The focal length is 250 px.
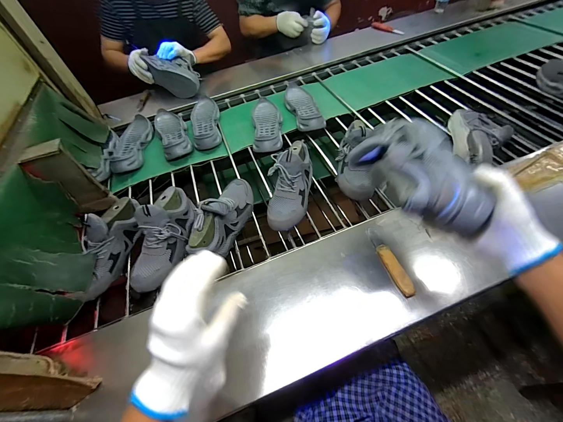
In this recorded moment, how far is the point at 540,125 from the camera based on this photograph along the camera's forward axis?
0.84 metres

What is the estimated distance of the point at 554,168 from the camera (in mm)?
643

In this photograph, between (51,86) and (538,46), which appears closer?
(51,86)

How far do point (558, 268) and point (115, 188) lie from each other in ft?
3.42

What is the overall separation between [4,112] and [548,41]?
1992 mm

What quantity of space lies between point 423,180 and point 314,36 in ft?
3.82

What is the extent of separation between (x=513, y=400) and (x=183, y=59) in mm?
1855

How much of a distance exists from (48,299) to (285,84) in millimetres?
1062

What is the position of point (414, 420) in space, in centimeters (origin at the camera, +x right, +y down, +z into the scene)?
(25.8, 40.6, 47.9)

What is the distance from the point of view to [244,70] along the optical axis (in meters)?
1.38

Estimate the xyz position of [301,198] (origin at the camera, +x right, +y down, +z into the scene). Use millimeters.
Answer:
(51, -32, 646)

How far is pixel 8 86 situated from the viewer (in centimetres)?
64.5

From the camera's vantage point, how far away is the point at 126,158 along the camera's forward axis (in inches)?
32.56

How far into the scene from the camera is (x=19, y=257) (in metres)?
0.50

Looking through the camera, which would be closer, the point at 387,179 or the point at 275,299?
the point at 387,179

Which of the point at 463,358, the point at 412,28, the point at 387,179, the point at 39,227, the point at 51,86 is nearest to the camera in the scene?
the point at 387,179

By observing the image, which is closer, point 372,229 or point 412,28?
point 372,229

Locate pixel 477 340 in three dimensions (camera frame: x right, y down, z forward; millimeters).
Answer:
(817, 541, 1032)

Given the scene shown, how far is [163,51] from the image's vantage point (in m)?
1.03

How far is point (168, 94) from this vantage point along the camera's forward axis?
3.708ft

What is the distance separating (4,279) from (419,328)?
52.62 inches

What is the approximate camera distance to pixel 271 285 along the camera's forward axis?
53.4cm

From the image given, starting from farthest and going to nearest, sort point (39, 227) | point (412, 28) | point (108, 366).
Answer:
point (412, 28)
point (39, 227)
point (108, 366)
